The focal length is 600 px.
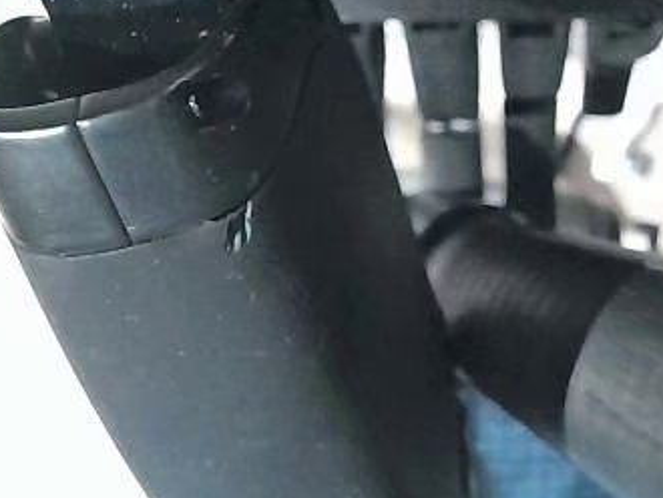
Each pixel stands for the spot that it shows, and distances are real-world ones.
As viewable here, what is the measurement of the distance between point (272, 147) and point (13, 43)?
0.082 feet

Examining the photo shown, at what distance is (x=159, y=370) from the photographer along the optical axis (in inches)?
2.81

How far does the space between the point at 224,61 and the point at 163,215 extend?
0.050 ft

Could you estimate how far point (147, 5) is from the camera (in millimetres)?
56

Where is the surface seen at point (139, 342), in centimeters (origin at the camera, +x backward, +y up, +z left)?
(-6.9, -0.9, 1.9)

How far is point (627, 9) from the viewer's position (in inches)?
3.04

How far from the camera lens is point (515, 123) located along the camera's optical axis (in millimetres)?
138

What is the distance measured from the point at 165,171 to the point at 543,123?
0.347 ft

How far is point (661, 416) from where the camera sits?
0.228ft

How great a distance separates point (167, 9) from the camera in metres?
0.056

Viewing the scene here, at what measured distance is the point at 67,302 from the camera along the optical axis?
67 millimetres

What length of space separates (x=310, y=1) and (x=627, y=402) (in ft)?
0.204

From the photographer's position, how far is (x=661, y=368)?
0.073 m

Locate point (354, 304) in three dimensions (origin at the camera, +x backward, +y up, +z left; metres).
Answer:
(-0.071, -0.006, -0.003)

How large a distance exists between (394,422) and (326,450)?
0.010 metres

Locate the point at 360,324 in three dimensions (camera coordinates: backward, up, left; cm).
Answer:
(-7.3, -0.9, -0.4)

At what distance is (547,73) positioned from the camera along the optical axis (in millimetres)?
128
